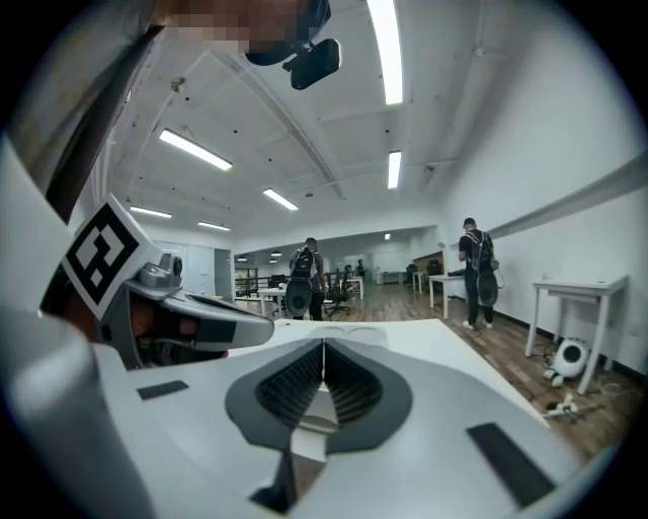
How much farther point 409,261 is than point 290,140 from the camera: 259cm.
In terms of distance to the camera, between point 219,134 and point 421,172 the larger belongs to point 421,172.
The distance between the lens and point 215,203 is 446cm.
